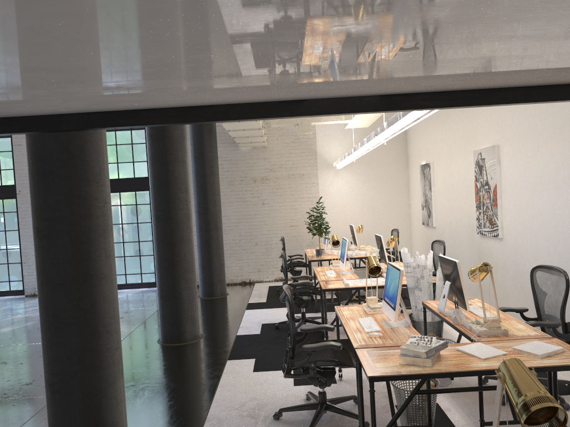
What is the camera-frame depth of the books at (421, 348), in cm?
312.5
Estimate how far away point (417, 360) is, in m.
3.100
